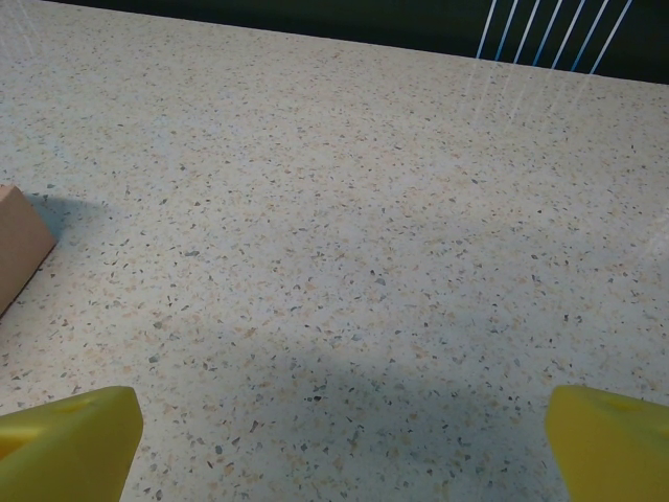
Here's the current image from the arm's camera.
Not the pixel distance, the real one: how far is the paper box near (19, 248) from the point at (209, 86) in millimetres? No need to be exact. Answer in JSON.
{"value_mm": 198}

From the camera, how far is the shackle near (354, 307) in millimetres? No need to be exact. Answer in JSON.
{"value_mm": null}

